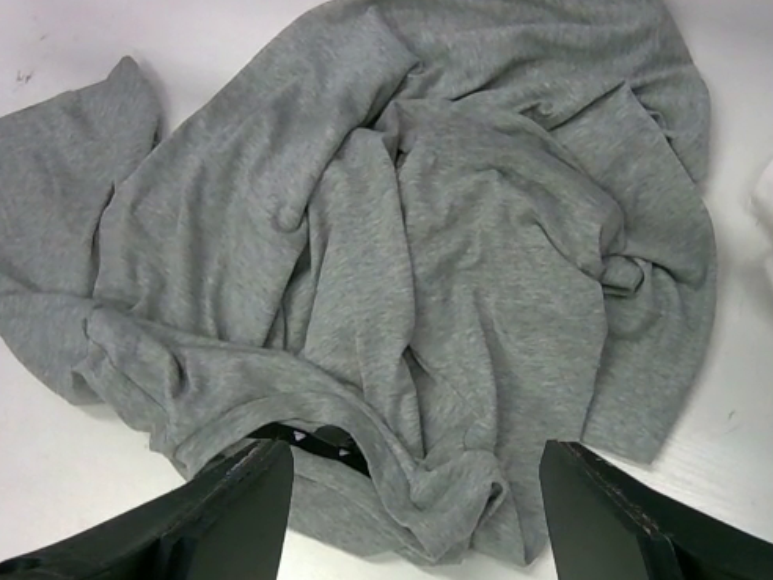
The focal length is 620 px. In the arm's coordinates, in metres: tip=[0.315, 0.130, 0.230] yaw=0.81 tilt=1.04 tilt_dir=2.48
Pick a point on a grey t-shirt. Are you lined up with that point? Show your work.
Grey t-shirt: at (424, 236)
Spot straight below the gripper: (475, 466)
Error right in the image ≈ -0.029 m
Error up in the image ≈ 0.132 m
Image right, in the arm's axes = (cos(yaw), sin(yaw)) = (cos(0.81), sin(0.81)) = (0.689, 0.724)
Image up, in the arm's axes = (-sin(yaw), cos(yaw)) = (-0.724, 0.689)
Move = error right × image right + error up × image up = -0.029 × (0.689, 0.724) + 0.132 × (-0.724, 0.689) = (-0.116, 0.070) m
Goal = tip + move = (0.315, 0.130) + (-0.116, 0.070) = (0.199, 0.200) m
Length of the move = √((-0.116)² + 0.070²) = 0.135 m
Lined up (within 0.02 m)? 0.135 ≥ 0.02, so no
